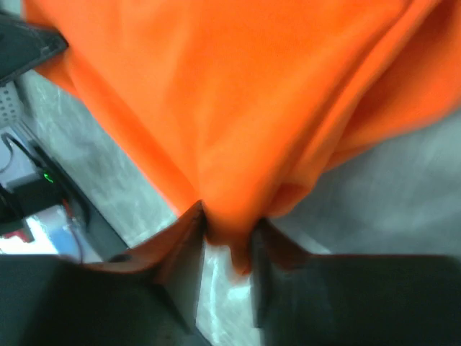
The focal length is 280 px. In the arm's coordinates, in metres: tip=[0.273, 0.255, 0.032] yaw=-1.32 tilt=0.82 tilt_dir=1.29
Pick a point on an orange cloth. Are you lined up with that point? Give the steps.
Orange cloth: at (233, 100)
Spot straight below the gripper: (251, 191)
Error right in the picture ≈ 0.003 m
Error up in the picture ≈ 0.056 m
Picture right, in the arm's axes = (cos(yaw), sin(yaw)) = (cos(-1.32), sin(-1.32)) = (0.248, -0.969)
Picture up, in the arm's axes = (-sin(yaw), cos(yaw)) = (0.969, 0.248)
Move = error right × picture right + error up × picture up = 0.003 × (0.248, -0.969) + 0.056 × (0.969, 0.248) = (0.055, 0.011) m
Target = tip + move = (0.273, 0.255) + (0.055, 0.011) = (0.328, 0.266) m
Distance to move = √(0.055² + 0.011²) = 0.056 m
Lined up (within 0.02 m)? 0.056 ≥ 0.02, so no
